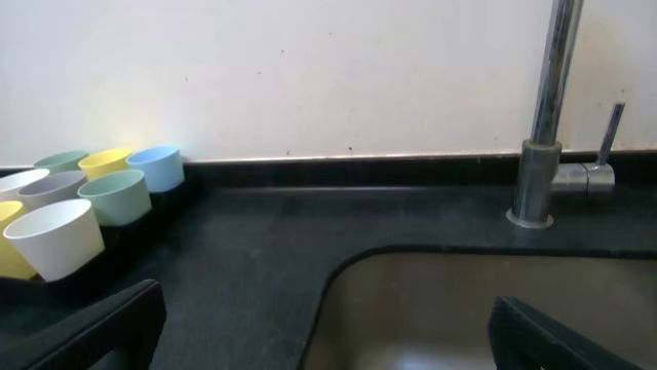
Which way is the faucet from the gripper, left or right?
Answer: Hmm, right.
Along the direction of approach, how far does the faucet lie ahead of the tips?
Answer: It's 0.252 m.
